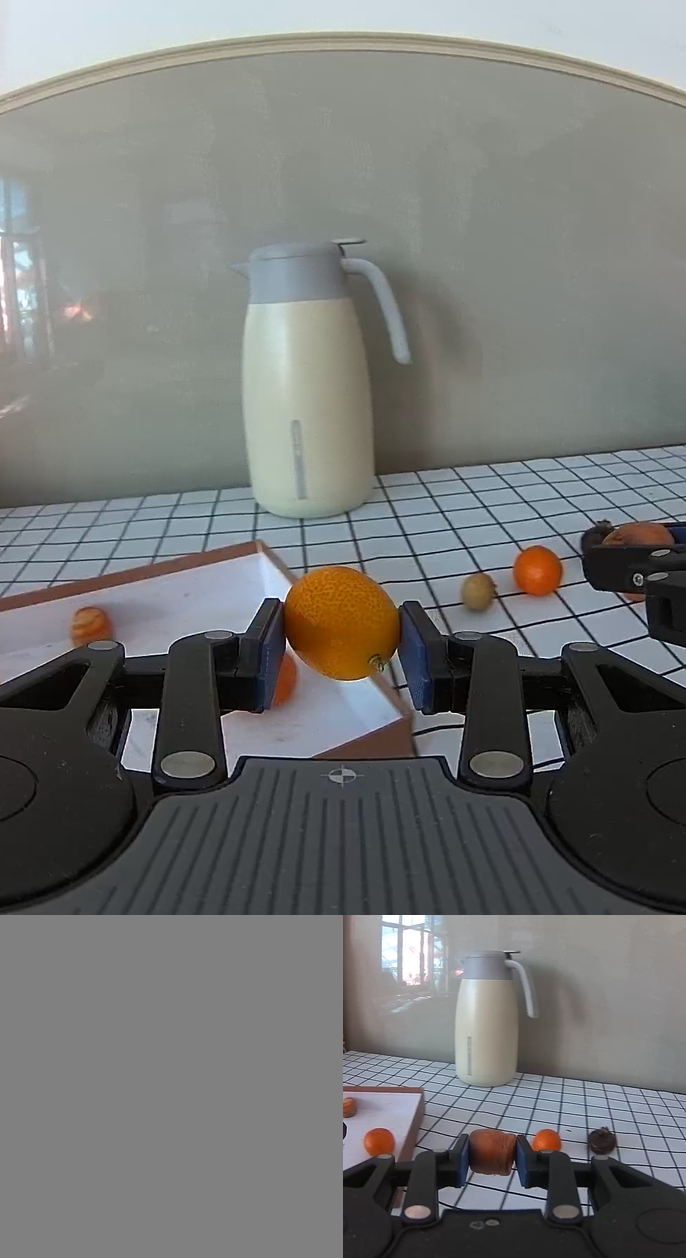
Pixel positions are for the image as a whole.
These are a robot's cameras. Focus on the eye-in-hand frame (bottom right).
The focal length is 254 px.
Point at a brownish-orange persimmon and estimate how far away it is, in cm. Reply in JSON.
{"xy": [491, 1152], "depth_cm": 12.6}
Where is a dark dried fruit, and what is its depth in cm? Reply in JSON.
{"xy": [603, 1141], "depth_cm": 32.4}
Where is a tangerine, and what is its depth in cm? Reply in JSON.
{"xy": [546, 1140], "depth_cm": 31.9}
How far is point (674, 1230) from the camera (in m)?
0.042
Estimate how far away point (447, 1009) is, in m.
0.645
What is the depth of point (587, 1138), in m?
0.367
